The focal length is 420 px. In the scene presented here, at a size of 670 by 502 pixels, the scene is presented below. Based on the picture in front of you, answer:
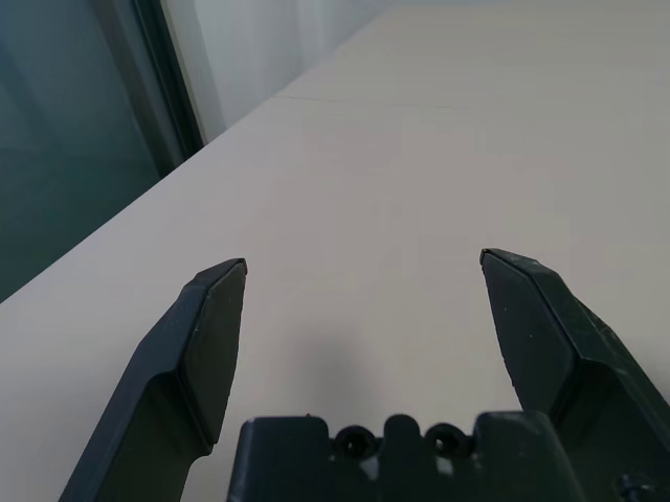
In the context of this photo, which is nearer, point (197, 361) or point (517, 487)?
point (517, 487)

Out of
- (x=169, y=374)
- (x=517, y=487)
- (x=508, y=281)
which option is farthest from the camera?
(x=508, y=281)

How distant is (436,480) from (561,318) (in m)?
0.05

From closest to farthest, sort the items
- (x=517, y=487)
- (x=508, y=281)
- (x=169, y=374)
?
(x=517, y=487)
(x=169, y=374)
(x=508, y=281)

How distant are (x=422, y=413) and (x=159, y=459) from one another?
12.7 cm

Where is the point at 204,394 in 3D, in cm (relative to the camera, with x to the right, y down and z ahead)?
(-2.8, 3.0, 8.5)

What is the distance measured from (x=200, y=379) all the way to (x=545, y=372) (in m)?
0.07

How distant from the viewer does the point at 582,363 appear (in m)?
0.07

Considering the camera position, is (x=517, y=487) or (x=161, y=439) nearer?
(x=517, y=487)

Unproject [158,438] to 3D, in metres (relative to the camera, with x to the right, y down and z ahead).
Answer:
(-0.033, 0.034, 0.075)

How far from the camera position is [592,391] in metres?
0.07

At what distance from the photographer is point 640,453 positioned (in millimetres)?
65

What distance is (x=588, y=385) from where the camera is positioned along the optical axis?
2.98 inches

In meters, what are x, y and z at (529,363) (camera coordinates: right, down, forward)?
(0.044, 0.025, 0.093)

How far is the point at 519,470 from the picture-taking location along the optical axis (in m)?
0.06

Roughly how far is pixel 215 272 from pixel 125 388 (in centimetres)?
3.9

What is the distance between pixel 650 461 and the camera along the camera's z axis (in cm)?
6.4

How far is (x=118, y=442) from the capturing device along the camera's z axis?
0.06 metres

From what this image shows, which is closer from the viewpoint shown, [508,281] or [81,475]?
[81,475]

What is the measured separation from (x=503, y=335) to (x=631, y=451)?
4.3 centimetres

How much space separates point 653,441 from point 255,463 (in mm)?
61

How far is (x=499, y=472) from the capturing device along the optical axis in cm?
5.5

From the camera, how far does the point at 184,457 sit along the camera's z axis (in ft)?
0.28
